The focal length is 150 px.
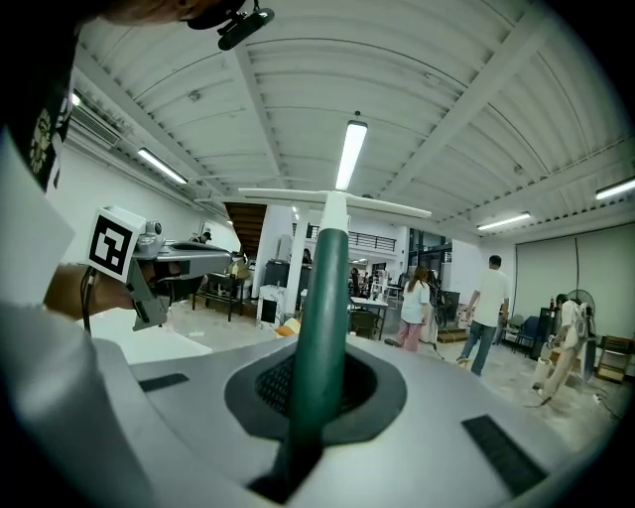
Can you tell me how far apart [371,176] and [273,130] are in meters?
1.617

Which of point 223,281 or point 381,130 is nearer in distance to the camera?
point 381,130

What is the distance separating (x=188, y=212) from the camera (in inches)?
142.76

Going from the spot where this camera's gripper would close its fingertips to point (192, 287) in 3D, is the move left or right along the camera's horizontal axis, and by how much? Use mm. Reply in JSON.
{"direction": "left", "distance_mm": 198}

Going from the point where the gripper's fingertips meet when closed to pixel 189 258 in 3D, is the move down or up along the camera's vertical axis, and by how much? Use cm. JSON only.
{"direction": "up", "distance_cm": 5.1}

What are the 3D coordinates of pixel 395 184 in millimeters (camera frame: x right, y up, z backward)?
(1189, 1158, -2105)

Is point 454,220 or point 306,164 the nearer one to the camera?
point 306,164

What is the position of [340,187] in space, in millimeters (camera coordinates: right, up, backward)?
(309, 1059, -2141)

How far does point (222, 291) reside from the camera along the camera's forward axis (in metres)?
2.948

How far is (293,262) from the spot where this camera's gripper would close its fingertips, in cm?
307.6

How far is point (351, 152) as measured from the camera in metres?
1.416

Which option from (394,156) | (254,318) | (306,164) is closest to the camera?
(394,156)

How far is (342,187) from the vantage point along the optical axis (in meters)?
2.132

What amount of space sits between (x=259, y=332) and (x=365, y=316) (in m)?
1.887

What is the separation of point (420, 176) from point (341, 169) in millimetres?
1298

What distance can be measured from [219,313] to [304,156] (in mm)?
3414

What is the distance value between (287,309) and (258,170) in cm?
279.9

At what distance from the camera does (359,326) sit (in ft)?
8.100

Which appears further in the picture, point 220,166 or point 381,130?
point 220,166

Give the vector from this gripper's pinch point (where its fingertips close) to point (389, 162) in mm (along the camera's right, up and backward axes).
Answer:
(983, 1395, -1706)

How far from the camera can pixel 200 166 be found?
2192mm

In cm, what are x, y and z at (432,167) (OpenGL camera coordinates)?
(157.1, 126.5, -164.1)

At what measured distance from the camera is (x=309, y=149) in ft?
6.050

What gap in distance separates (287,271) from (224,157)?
258.2cm

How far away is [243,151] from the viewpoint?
1.928 m

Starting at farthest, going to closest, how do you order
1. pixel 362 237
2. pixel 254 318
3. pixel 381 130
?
pixel 362 237
pixel 254 318
pixel 381 130

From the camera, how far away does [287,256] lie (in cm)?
469.1
